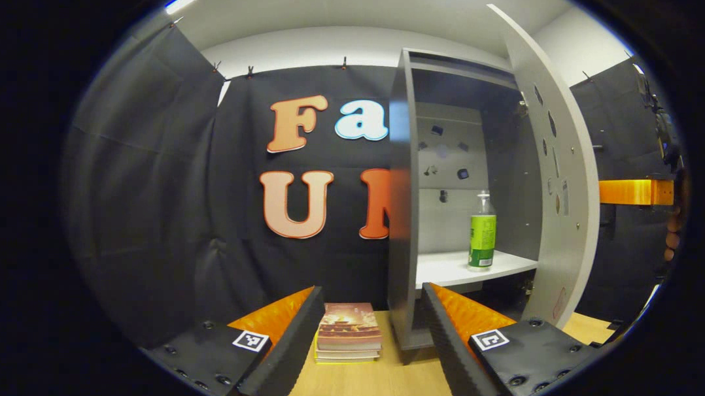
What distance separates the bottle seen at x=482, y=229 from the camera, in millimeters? 416 millimeters
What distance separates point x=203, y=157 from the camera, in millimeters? 792 millimeters
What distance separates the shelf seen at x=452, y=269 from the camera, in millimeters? 455 millimeters
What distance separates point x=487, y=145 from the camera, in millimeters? 678 millimeters
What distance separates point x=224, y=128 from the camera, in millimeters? 860 millimeters
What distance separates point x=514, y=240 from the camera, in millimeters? 501 millimeters
